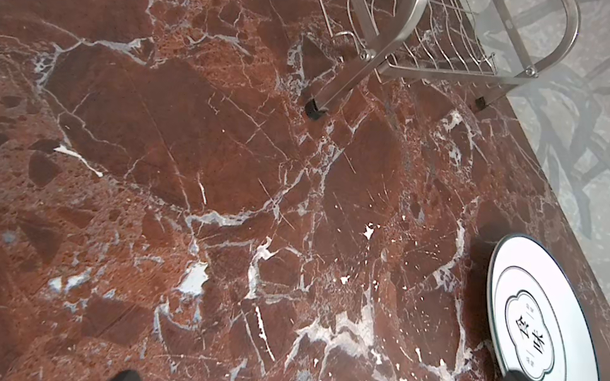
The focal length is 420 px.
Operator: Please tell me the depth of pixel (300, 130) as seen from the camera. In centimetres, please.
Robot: 35.3 centimetres.
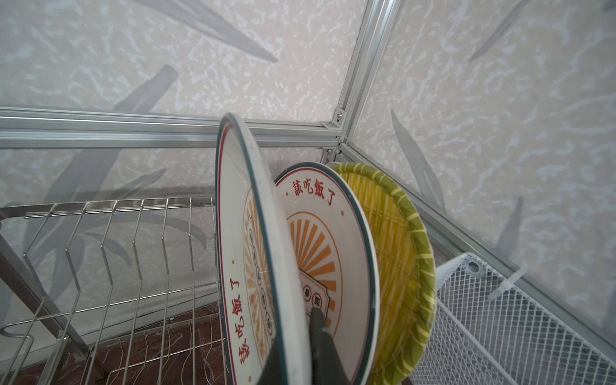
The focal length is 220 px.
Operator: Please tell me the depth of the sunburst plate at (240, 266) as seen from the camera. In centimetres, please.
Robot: 20.2 centimetres.
